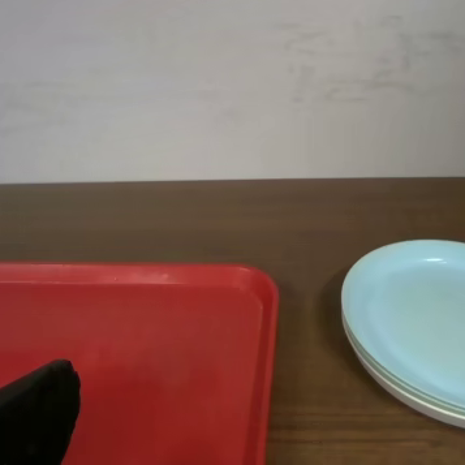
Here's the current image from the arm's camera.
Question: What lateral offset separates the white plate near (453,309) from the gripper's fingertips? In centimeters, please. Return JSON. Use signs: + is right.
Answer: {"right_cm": 14.7}

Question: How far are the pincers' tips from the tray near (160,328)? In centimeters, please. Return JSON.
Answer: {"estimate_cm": 28.3}

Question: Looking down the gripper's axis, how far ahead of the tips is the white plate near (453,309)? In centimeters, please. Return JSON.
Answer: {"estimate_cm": 22.4}

